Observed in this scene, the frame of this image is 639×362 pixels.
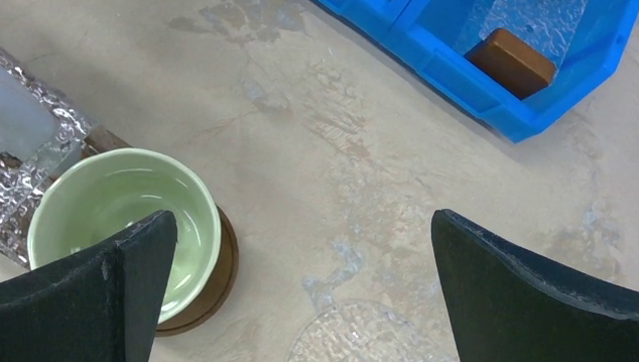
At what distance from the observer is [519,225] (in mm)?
404

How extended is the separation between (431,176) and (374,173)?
5.5 cm

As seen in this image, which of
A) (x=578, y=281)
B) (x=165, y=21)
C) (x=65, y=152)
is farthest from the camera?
(x=165, y=21)

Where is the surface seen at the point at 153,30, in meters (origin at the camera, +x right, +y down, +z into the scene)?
(-0.136, -0.123, 0.351)

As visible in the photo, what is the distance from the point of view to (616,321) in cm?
6.2

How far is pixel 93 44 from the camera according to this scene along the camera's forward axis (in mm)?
335

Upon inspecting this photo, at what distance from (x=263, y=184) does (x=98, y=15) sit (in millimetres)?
189

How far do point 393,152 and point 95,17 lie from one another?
0.884 ft

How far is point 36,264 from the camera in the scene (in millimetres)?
195

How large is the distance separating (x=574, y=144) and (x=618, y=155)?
0.178 feet

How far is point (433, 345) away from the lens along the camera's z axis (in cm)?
35.7

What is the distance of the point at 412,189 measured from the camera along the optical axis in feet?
1.256

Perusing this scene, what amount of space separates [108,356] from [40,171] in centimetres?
14.9

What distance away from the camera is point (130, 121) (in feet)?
1.085

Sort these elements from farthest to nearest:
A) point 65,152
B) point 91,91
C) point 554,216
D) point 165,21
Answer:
point 554,216 > point 165,21 > point 91,91 > point 65,152

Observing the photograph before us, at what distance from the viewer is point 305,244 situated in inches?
13.65

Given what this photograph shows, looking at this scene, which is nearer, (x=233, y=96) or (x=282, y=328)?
(x=282, y=328)

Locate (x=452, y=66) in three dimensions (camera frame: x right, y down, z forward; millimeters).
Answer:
(108, -93, 357)

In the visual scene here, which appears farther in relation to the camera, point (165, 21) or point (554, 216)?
point (554, 216)

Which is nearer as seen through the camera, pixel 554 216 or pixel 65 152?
pixel 65 152

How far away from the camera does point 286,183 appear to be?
35.3 centimetres

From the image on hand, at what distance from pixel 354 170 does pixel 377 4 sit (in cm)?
13.5

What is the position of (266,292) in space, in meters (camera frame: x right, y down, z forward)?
(-0.040, 0.084, 0.331)
